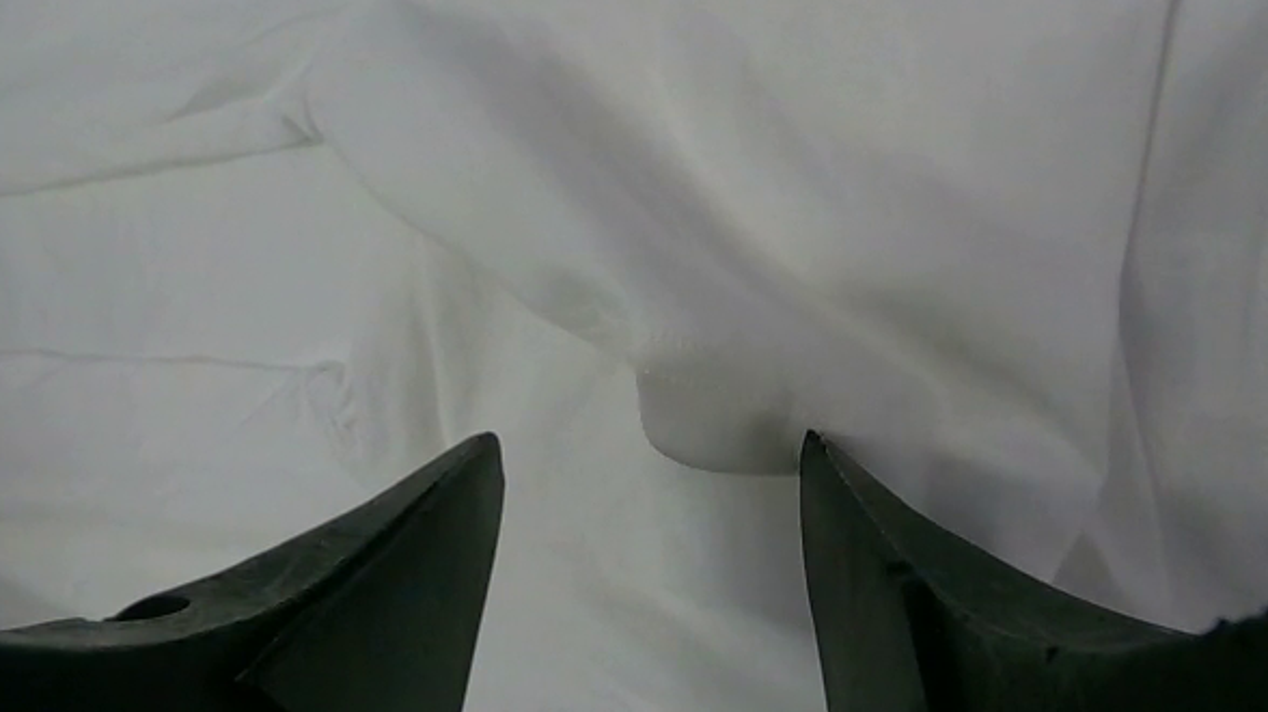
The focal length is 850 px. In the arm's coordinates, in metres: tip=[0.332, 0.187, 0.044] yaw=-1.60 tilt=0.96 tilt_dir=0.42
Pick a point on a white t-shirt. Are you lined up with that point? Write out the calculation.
White t-shirt: pixel (714, 413)
Where the gripper would land if lowered straight down: (723, 440)
Error right in the image ~ -0.001 m
Error up in the image ~ 0.005 m
Image right, in the arm's axes = (cos(yaw), sin(yaw)) = (cos(-1.60), sin(-1.60)) = (-0.029, -1.000)
Image up, in the arm's axes = (-sin(yaw), cos(yaw)) = (1.000, -0.029)
Move = error right * image right + error up * image up = -0.001 * (-0.029, -1.000) + 0.005 * (1.000, -0.029) = (0.005, 0.001) m
Target = tip + move = (0.332, 0.187) + (0.005, 0.001) = (0.337, 0.188) m
Length of the move = sqrt(0.005**2 + 0.001**2) = 0.005 m
Lined up (within 0.02 m)? 0.005 < 0.02, so yes
